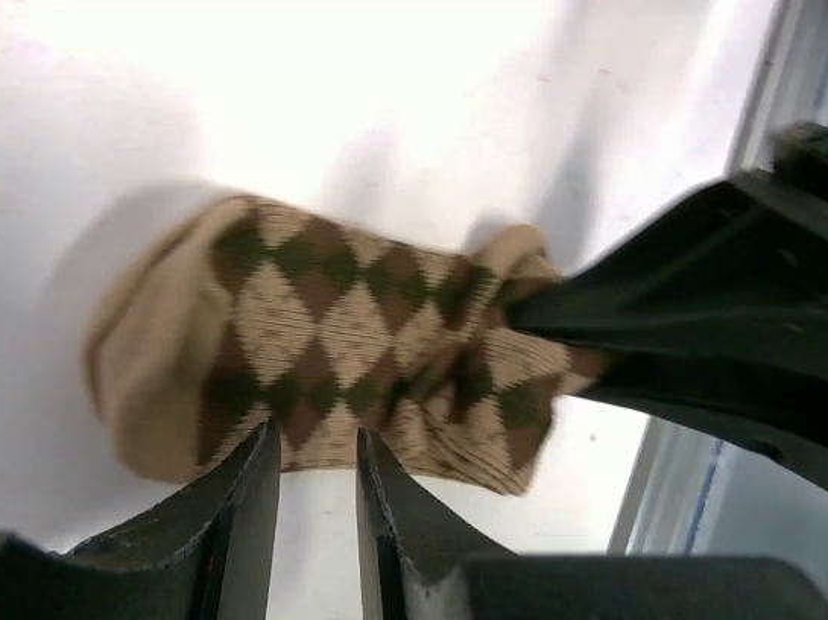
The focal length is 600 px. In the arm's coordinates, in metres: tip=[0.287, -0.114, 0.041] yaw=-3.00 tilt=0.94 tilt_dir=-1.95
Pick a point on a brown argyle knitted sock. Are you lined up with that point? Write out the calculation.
Brown argyle knitted sock: at (269, 307)
Going straight down, the gripper lands at: (258, 416)
Error right in the image ≈ -0.003 m
Error up in the image ≈ 0.032 m
Image right, in the arm's axes = (cos(yaw), sin(yaw)) = (cos(-3.00), sin(-3.00)) = (-0.990, -0.141)
Image up, in the arm's axes = (-sin(yaw), cos(yaw)) = (0.141, -0.990)
Move = error right · image right + error up · image up = -0.003 · (-0.990, -0.141) + 0.032 · (0.141, -0.990) = (0.007, -0.031) m
Target = tip + move = (0.287, -0.114) + (0.007, -0.031) = (0.294, -0.145) m
Length of the move = √(0.007² + (-0.031)²) = 0.032 m
Lined up (within 0.02 m)? 0.032 ≥ 0.02, so no
